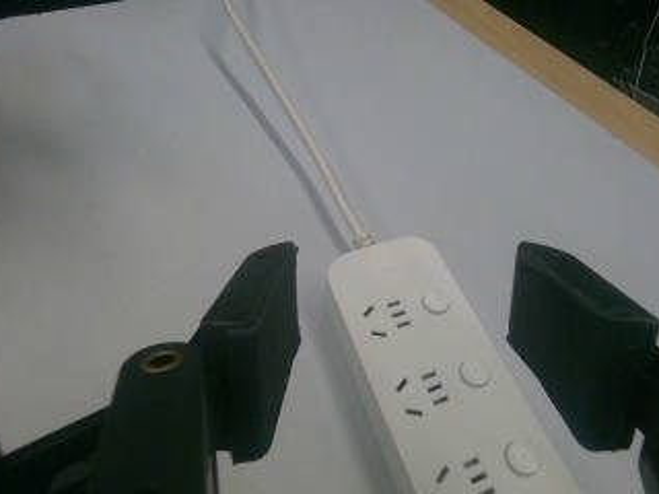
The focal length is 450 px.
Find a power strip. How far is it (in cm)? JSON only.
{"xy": [464, 441], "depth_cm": 20.0}
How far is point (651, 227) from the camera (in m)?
0.34
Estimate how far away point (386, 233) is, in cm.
30.8
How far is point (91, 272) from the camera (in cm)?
27.0
